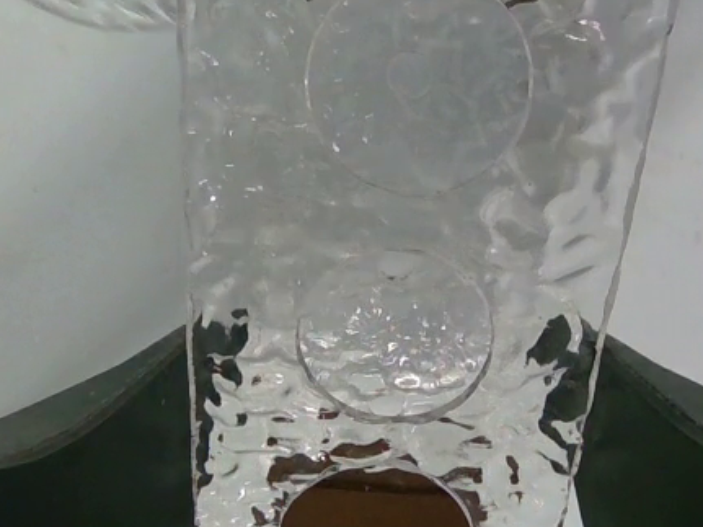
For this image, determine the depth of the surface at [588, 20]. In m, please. 0.100 m
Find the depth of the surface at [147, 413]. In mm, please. 101 mm
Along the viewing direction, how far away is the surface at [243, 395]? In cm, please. 11.8 cm
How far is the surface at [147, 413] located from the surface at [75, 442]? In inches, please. 0.8 in
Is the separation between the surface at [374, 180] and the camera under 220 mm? yes
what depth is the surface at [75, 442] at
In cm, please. 8.0 cm
